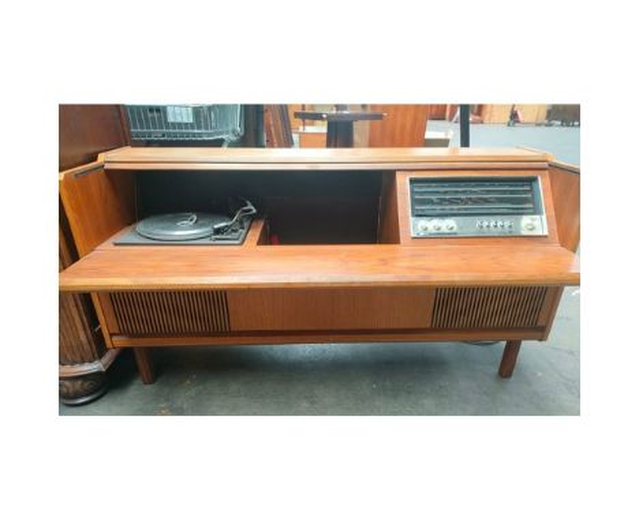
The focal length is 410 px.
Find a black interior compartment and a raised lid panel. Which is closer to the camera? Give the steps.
Black interior compartment: at (276, 201), depth ≈ 151.3 cm
Raised lid panel: at (314, 156), depth ≈ 120.3 cm
Compare the depths: 120.3 < 151.3
Closer: raised lid panel
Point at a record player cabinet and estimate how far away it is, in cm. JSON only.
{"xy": [314, 250], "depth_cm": 114.6}
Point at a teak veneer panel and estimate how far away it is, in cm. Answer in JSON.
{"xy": [318, 269], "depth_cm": 103.6}
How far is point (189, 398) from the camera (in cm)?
134.7
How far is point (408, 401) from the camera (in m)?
1.347
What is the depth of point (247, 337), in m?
1.219
